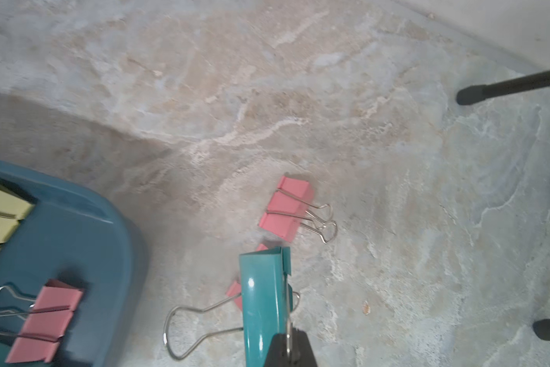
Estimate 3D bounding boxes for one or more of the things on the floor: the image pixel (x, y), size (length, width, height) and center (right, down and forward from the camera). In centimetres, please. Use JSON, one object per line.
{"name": "pink object", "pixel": [52, 326], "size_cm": [5.7, 2.5, 2.0], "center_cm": [-17.0, 9.8, 20.3]}

